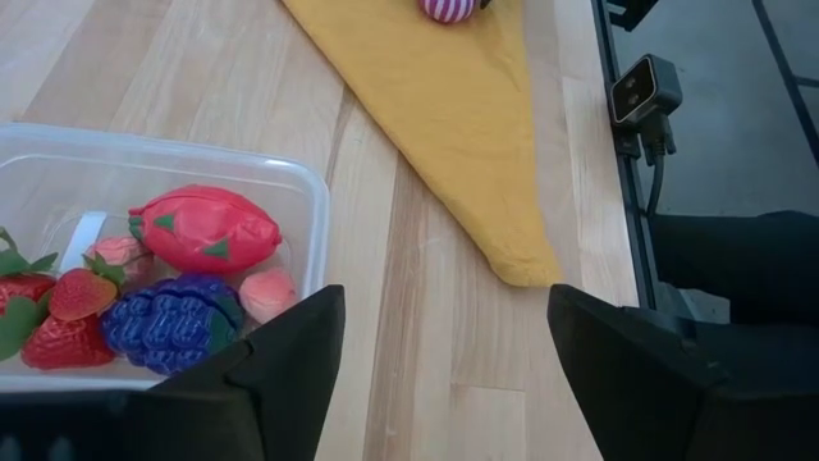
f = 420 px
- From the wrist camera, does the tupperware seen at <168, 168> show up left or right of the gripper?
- Left.
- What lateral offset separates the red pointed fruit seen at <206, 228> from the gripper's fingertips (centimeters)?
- Left by 11.1 cm.
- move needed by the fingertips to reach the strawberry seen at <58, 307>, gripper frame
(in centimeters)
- Left by 16.9 cm, down by 3.9 cm, forward by 6.4 cm.
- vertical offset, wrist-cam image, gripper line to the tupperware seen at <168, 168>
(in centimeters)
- Up by 1.4 cm.
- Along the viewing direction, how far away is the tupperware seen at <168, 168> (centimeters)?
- 21.7 cm.
